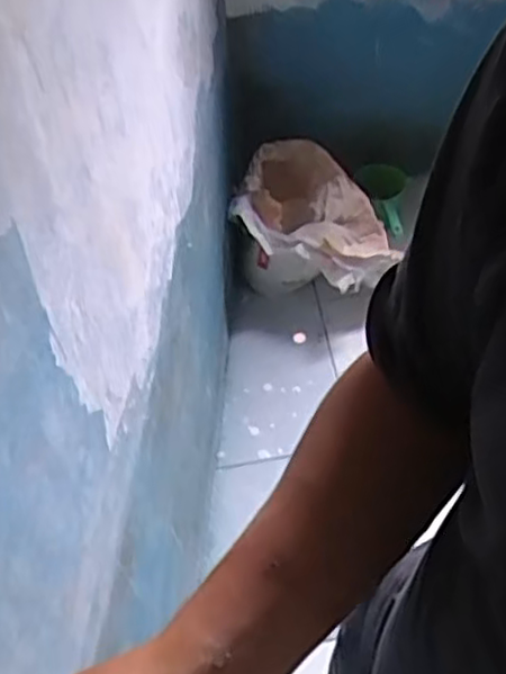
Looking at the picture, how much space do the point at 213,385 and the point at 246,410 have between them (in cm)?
19.2

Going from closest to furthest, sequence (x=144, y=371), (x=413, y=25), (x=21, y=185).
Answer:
1. (x=21, y=185)
2. (x=144, y=371)
3. (x=413, y=25)

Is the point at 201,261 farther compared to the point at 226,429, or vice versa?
the point at 226,429

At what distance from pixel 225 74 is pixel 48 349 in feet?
3.83

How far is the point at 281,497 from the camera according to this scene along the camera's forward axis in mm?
447

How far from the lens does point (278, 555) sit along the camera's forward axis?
0.42 meters

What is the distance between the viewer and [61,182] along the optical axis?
2.539ft

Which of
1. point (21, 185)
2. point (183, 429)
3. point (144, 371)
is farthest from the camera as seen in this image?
point (183, 429)

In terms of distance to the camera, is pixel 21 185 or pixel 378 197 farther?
pixel 378 197

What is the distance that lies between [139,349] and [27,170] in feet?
1.44

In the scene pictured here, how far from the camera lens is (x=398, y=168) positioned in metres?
2.04

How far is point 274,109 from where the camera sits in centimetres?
183.7

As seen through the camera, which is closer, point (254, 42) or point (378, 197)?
point (254, 42)

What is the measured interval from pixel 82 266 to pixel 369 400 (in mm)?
470

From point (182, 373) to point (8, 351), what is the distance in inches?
31.62

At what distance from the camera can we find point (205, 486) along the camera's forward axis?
168.1cm

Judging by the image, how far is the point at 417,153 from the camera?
79.42 inches

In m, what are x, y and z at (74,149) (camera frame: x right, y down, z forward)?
(-0.180, -0.191, 0.807)

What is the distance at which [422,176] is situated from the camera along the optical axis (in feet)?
6.68

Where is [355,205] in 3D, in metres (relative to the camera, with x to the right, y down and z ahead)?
(0.246, -0.314, 1.873)

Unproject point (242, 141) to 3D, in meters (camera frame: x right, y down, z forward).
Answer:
(-0.024, -0.454, 1.827)

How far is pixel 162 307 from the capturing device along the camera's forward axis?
49.10 inches

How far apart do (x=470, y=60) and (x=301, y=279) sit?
66.0cm
